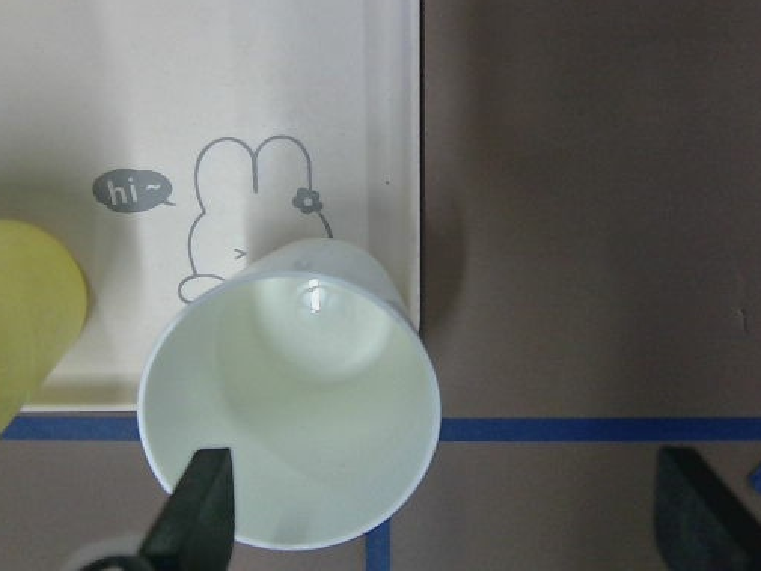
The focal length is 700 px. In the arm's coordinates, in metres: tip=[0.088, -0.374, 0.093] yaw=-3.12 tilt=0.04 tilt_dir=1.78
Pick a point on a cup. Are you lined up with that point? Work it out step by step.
Cup: pixel (297, 368)
Spot straight below the gripper: (445, 426)
Gap right in the picture ≈ -0.051 m
Gap up in the picture ≈ -0.016 m, after correcting for the viewing angle (in raw pixels, the point is above the landing spot)
Picture right, in the arm's axes = (cos(yaw), sin(yaw)) = (cos(-3.12), sin(-3.12)) = (-1.000, -0.022)
Picture up, in the arm's axes = (-sin(yaw), cos(yaw)) = (0.022, -1.000)
Move = gap right × picture right + gap up × picture up = -0.051 × (-1.000, -0.022) + (-0.016) × (0.022, -1.000) = (0.051, 0.017) m
New position = tip + move = (0.088, -0.374) + (0.051, 0.017) = (0.139, -0.357) m
Distance to move = √(0.051² + 0.017²) = 0.054 m
Lined up (within 0.02 m)? 0.054 ≥ 0.02, so no
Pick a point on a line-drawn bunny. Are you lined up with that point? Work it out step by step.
Line-drawn bunny: pixel (258, 198)
Spot straight below the gripper: (445, 426)
Gap right in the picture ≈ -0.062 m
Gap up in the picture ≈ 0.049 m
Picture right, in the arm's axes = (cos(yaw), sin(yaw)) = (cos(-3.12), sin(-3.12)) = (-1.000, -0.022)
Picture up, in the arm's axes = (-sin(yaw), cos(yaw)) = (0.022, -1.000)
Move = gap right × picture right + gap up × picture up = -0.062 × (-1.000, -0.022) + 0.049 × (0.022, -1.000) = (0.063, -0.048) m
New position = tip + move = (0.088, -0.374) + (0.063, -0.048) = (0.151, -0.422) m
Distance to move = √(0.063² + (-0.048)²) = 0.079 m
Lined up (within 0.02 m)? 0.079 ≥ 0.02, so no
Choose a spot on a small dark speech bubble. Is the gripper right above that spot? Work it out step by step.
Small dark speech bubble: pixel (127, 190)
Spot straight below the gripper: (445, 426)
Gap right in the picture ≈ -0.109 m
Gap up in the picture ≈ 0.053 m
Picture right, in the arm's axes = (cos(yaw), sin(yaw)) = (cos(-3.12), sin(-3.12)) = (-1.000, -0.022)
Picture up, in the arm's axes = (-sin(yaw), cos(yaw)) = (0.022, -1.000)
Move = gap right × picture right + gap up × picture up = -0.109 × (-1.000, -0.022) + 0.053 × (0.022, -1.000) = (0.110, -0.051) m
New position = tip + move = (0.088, -0.374) + (0.110, -0.051) = (0.198, -0.425) m
Distance to move = √(0.110² + (-0.051)²) = 0.121 m
Lined up (within 0.02 m)? 0.121 ≥ 0.02, so no
